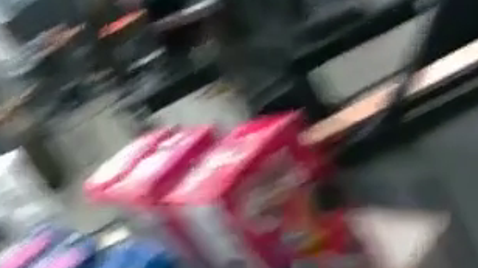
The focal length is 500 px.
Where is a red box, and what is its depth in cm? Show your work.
Location: (117, 166)
Endpoints: (90, 199), (152, 132)
Size in pixels = √((152 − 90)² + (199 − 132)²) = 91 px
Real size ≈ 6.7 cm
Distance from the camera = focal length × real size / size in pixels = 500 × 6.7 / 91 = 36.8 cm
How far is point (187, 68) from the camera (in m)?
1.129
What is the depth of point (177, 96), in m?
1.151
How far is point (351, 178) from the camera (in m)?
0.688
